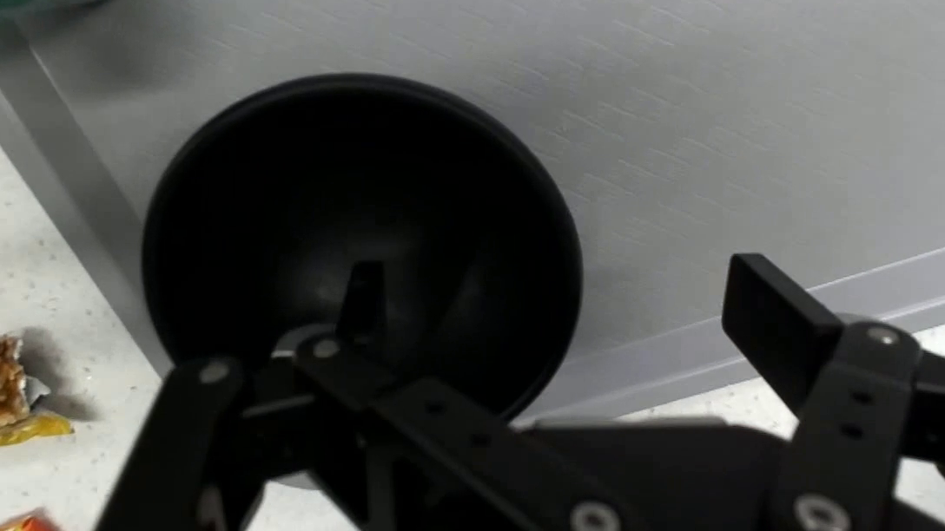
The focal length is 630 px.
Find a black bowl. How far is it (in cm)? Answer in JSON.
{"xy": [351, 169], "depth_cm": 19.8}
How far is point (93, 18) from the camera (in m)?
0.210
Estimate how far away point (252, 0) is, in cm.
20.6
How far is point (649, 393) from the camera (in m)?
0.246
